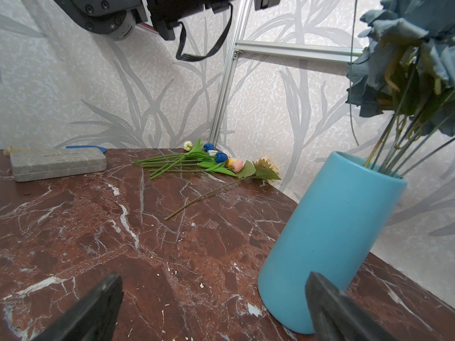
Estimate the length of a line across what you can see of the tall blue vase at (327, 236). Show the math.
Actual size ≈ 20.6 cm
Opposite edges: (278, 320), (368, 169)
Size in pixels = √((368 - 278)² + (320 - 169)²) = 176 px
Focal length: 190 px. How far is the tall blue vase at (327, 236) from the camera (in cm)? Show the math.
Depth = focal length × actual size / size in pixels = 190 × 20.6 / 176 = 22.2 cm
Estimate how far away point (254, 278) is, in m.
0.315
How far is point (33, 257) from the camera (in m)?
0.255
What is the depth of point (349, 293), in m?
0.339
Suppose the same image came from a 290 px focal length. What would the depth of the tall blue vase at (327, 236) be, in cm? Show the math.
Depth = focal length × actual size / size in pixels = 290 × 20.6 / 176 = 33.9 cm
